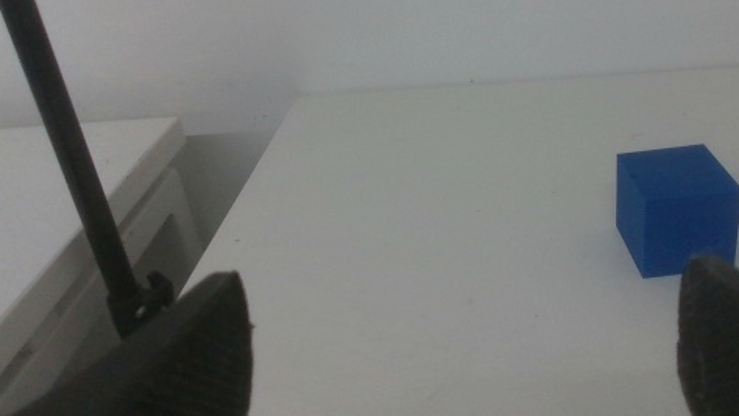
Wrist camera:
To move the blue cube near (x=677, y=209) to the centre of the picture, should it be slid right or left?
left
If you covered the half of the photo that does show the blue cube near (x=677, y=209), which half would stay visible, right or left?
left
